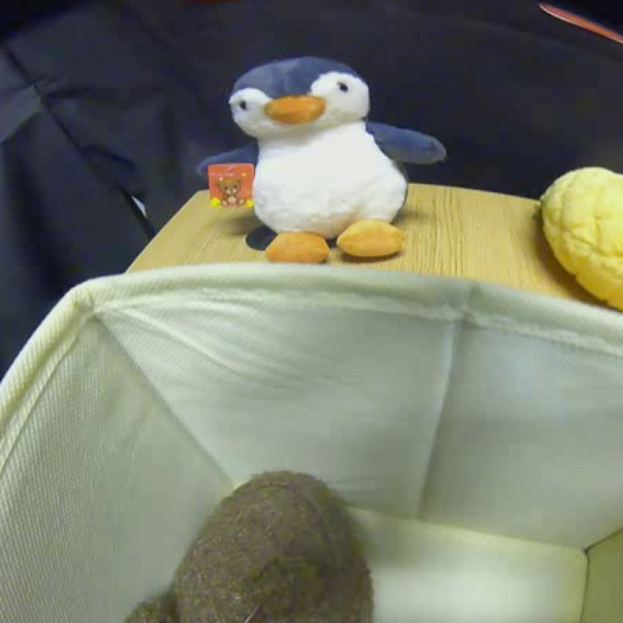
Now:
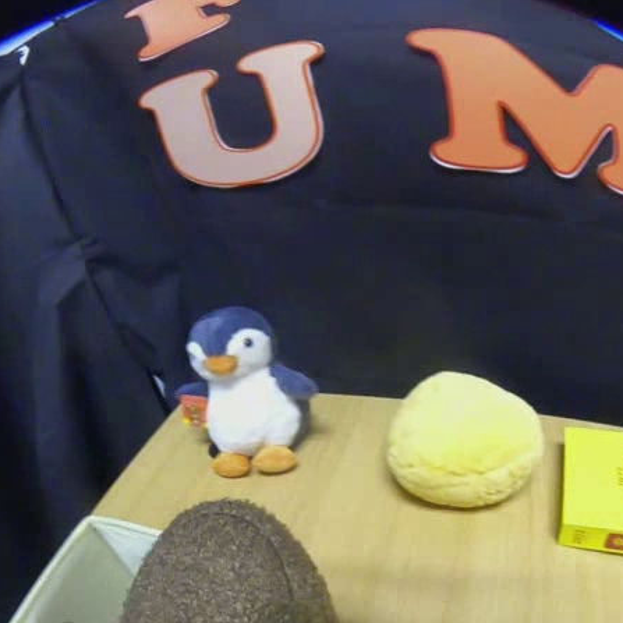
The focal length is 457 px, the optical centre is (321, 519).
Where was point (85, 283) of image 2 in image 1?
[40, 116]
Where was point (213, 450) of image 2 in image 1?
[263, 236]
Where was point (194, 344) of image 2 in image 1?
[250, 90]
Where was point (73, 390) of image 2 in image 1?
[26, 229]
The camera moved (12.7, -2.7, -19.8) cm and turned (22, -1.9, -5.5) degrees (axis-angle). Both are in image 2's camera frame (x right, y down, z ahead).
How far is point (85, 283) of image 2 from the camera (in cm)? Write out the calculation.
Same point in image 1: (40, 116)
Lens distortion: too large to triangulate
Estimated depth: about 67.8 cm
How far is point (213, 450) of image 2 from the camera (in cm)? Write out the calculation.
Same point in image 1: (263, 236)
Lens distortion: too large to triangulate
Estimated depth: about 59.4 cm
